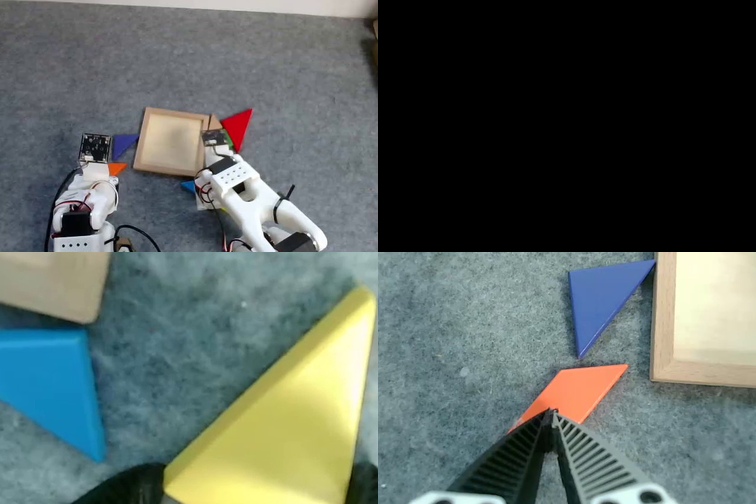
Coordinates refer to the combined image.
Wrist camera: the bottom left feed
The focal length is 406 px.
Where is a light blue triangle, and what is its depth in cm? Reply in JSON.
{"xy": [34, 370], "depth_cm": 8.9}
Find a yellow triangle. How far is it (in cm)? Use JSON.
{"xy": [282, 449], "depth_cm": 9.9}
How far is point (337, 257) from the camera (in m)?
0.085
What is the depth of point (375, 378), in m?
0.100
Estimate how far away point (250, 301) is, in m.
0.089
